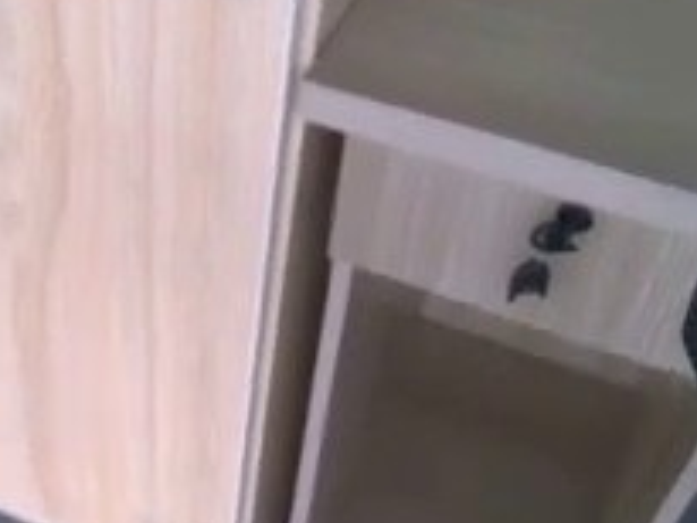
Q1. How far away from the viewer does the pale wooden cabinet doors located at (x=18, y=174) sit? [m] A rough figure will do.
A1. 0.79

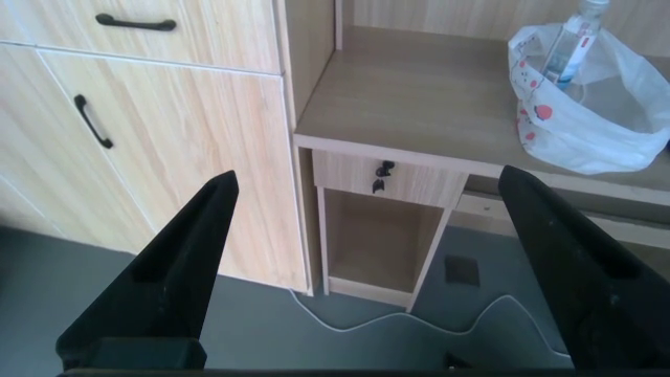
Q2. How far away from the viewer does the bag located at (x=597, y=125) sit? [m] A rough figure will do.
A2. 0.52

